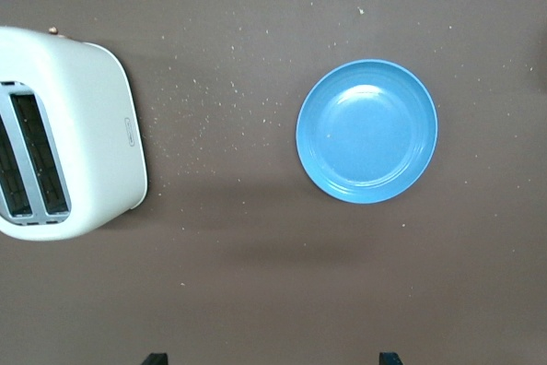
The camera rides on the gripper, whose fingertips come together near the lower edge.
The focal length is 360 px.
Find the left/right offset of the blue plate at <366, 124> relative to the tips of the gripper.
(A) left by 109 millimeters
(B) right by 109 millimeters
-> B
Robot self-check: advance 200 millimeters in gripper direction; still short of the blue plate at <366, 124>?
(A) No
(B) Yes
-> B
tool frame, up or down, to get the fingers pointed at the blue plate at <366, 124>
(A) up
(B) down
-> A
